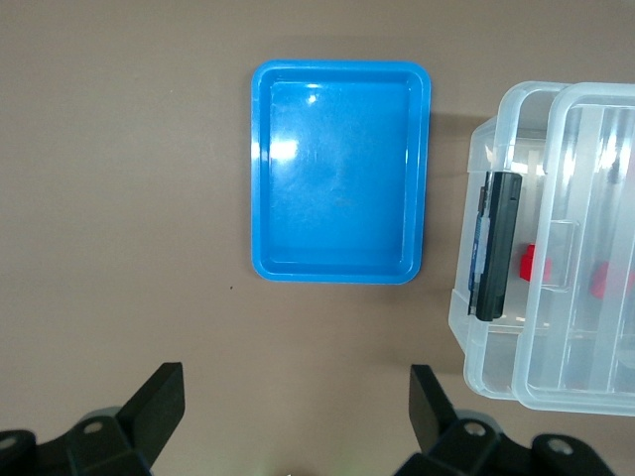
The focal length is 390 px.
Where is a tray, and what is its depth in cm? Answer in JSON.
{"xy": [261, 179], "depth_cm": 58.5}
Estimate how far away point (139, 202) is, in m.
0.618
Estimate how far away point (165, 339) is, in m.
0.651
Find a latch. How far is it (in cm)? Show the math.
Position in the image: (496, 248)
Edge pixels: (481, 321), (503, 171)
Apparent size = sqrt((503 - 481)^2 + (321 - 171)^2) = 152 px
Physical size: about 17.8 cm
Distance from the camera = focal length * physical size / apparent size = 390 * 17.8 / 152 = 45.7 cm
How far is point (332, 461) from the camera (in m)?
0.679
